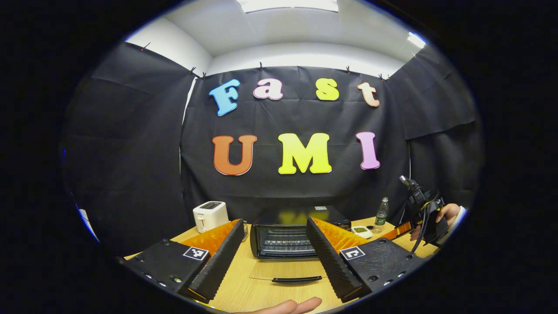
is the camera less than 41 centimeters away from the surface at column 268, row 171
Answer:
Nope.
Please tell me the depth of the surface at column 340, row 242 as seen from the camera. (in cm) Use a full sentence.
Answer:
Measured from the camera, the surface at column 340, row 242 is 8.2 centimeters away.
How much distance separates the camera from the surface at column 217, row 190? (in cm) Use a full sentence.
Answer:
Measured from the camera, the surface at column 217, row 190 is 81.4 centimeters away.
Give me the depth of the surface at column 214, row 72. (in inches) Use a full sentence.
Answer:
The camera is separated from the surface at column 214, row 72 by 42.8 inches.
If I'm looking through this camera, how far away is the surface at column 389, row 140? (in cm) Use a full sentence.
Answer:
From the viewpoint of this photo, the surface at column 389, row 140 is 76.5 centimeters away.
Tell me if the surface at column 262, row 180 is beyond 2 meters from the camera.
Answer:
Nope.
